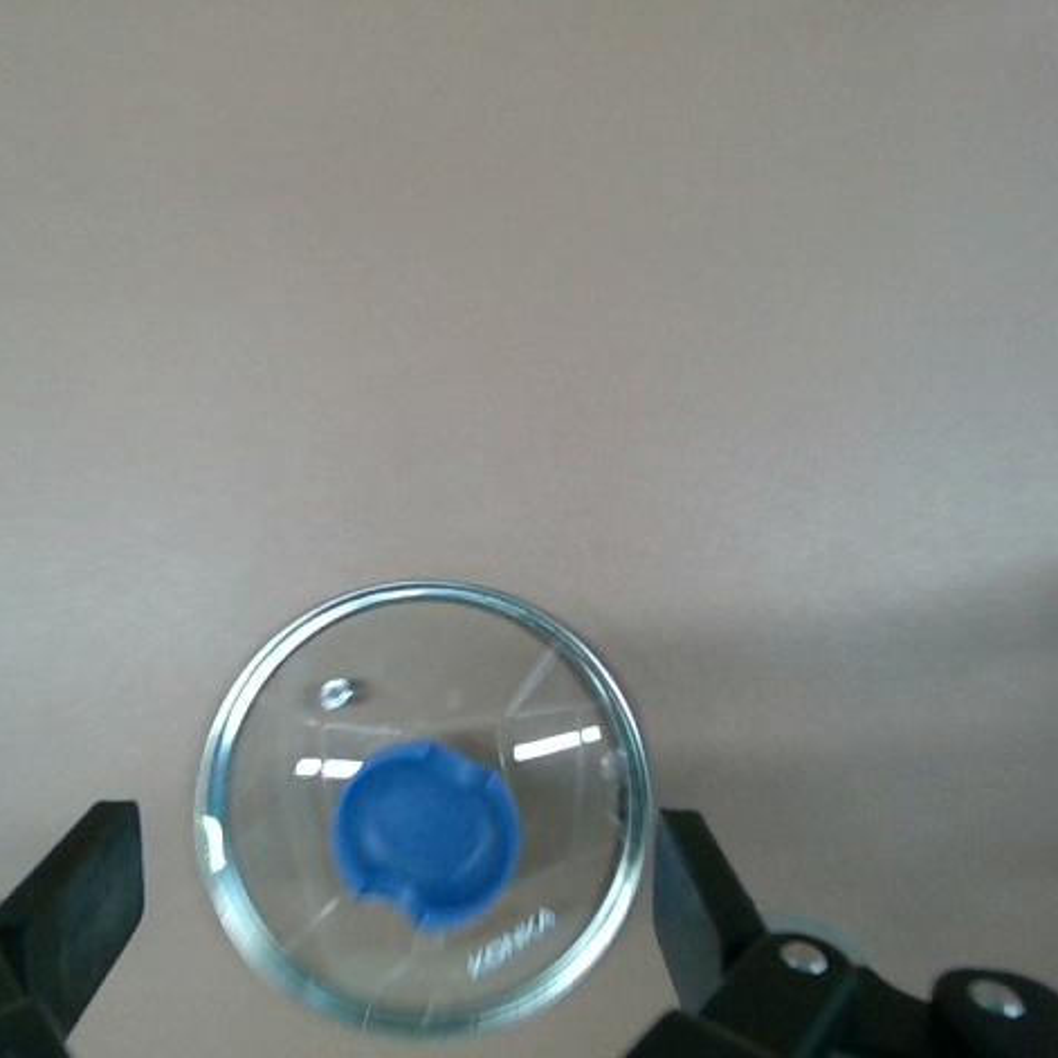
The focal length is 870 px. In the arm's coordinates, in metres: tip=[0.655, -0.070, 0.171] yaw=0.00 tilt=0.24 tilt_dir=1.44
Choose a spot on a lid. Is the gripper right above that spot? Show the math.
Lid: at (425, 805)
Spot straight below the gripper: (413, 774)
Error right in the picture ≈ 0.003 m
Error up in the picture ≈ -0.010 m
Picture right, in the arm's axes = (cos(yaw), sin(yaw)) = (cos(0.00), sin(0.00)) = (1.000, 0.000)
Picture up, in the arm's axes = (-sin(yaw), cos(yaw)) = (0.000, 1.000)
Move = error right * picture right + error up * picture up = 0.003 * (1.000, 0.000) + (-0.010) * (0.000, 1.000) = (0.003, -0.010) m
New position = tip + move = (0.655, -0.070) + (0.003, -0.010) = (0.658, -0.080) m
Distance to move = sqrt(0.003^2 + (-0.010)^2) = 0.010 m
Lined up (within 0.02 m)? 0.010 < 0.02, so yes
